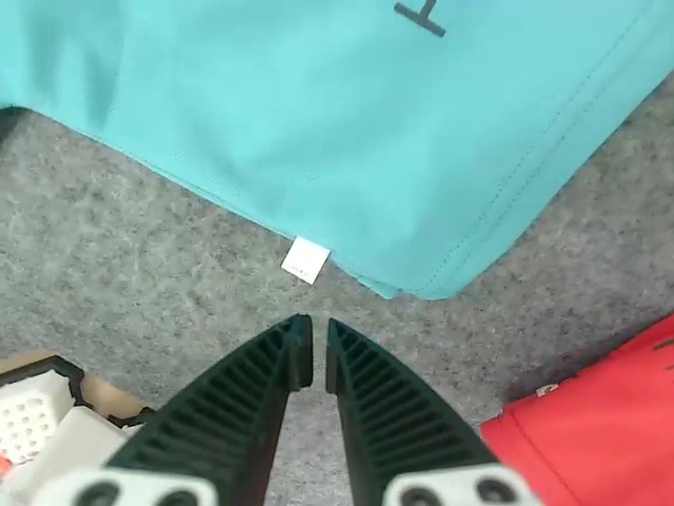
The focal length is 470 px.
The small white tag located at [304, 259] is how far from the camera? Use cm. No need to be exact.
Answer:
20 centimetres
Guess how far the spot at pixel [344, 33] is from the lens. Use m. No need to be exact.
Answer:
0.16 metres
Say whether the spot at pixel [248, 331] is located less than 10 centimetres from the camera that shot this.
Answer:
no
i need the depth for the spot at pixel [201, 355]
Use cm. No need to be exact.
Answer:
23 centimetres
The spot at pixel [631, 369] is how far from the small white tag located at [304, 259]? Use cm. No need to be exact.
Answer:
14 centimetres
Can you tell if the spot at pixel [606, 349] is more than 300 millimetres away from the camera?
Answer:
no
